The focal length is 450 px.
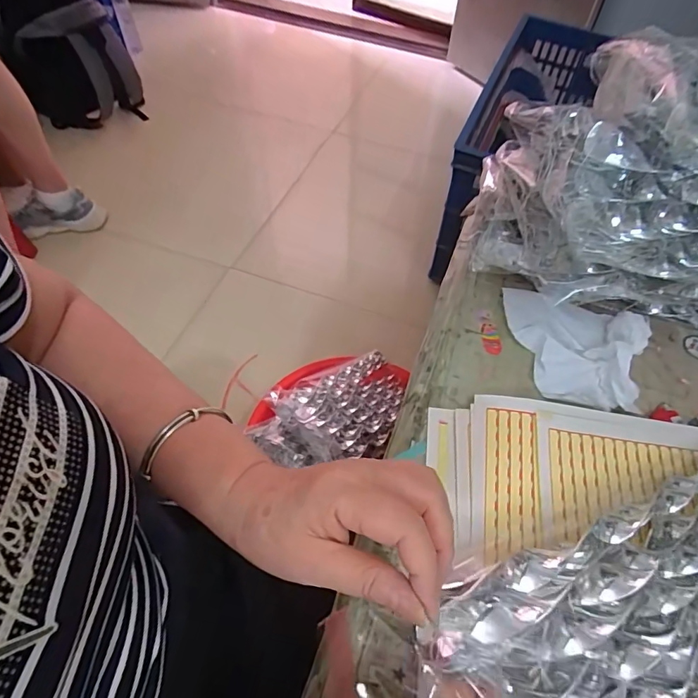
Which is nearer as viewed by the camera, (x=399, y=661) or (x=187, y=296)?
(x=399, y=661)

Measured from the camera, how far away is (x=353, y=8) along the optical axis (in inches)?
94.09

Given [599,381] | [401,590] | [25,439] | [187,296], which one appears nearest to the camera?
[25,439]

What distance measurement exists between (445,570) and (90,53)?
1.907m

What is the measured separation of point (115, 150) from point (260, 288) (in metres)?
1.009

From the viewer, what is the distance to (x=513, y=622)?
9.21 inches

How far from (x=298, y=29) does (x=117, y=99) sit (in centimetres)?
122.1

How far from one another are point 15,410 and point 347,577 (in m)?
0.156

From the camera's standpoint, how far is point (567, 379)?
1.212ft

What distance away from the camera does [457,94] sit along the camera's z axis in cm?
219.7

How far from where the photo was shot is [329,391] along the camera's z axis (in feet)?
2.801

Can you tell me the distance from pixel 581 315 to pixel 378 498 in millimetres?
303

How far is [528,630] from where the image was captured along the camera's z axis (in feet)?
0.760

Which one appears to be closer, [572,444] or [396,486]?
[396,486]

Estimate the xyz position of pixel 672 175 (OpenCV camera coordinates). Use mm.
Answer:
(251, -134, 334)

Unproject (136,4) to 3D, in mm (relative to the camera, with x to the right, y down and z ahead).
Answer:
(-974, -1590, 2181)

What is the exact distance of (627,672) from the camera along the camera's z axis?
22.7 centimetres

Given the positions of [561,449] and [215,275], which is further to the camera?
[215,275]

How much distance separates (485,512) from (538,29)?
5.771ft

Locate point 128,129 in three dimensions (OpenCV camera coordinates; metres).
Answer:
(-0.834, -0.831, 1.786)

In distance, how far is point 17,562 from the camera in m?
0.162

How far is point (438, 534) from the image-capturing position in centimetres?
21.5

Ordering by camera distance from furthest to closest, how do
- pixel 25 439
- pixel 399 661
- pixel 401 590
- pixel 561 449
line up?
pixel 561 449
pixel 399 661
pixel 401 590
pixel 25 439
